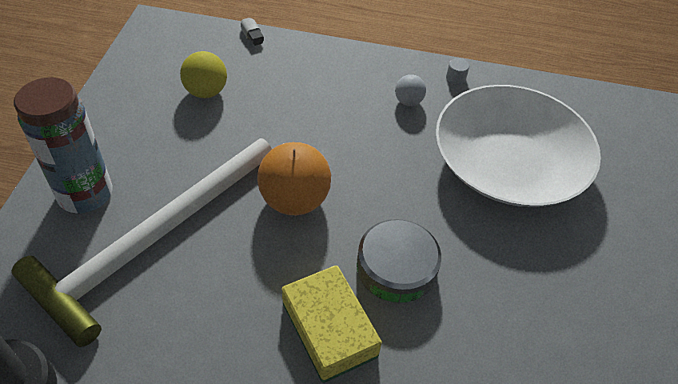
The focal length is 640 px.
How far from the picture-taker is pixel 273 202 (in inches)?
26.81

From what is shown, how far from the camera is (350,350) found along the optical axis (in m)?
0.585

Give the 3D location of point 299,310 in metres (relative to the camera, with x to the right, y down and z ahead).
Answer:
(-0.037, 0.112, 0.608)

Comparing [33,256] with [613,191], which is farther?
[613,191]

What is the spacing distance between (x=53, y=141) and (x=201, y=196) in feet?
0.528

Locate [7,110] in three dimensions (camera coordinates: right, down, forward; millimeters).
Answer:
(-1023, -250, 1983)

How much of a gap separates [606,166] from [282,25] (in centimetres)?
171.0

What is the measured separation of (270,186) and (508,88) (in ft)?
1.113

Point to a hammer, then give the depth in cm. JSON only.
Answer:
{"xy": [125, 250], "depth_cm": 65.2}

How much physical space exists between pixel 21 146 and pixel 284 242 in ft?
4.916

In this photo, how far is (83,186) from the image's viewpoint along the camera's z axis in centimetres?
66.9

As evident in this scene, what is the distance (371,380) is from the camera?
0.603 metres

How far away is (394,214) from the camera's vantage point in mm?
725

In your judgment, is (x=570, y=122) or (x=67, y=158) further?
(x=570, y=122)

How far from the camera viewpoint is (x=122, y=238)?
0.659 m

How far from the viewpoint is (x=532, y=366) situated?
61.9 centimetres

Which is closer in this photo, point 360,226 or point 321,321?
point 321,321

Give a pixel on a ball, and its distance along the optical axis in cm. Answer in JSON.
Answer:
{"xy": [410, 90], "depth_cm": 80.6}

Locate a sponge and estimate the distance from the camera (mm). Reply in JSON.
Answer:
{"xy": [330, 323], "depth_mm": 601}

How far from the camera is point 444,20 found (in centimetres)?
237.4
